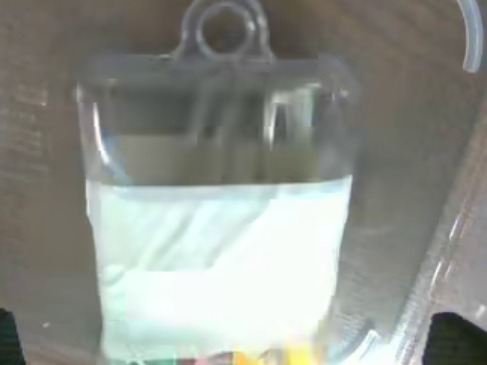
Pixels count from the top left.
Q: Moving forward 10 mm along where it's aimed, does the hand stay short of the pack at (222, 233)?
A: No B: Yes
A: B
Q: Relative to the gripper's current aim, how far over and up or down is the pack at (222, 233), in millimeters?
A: right 1 mm, then up 4 mm
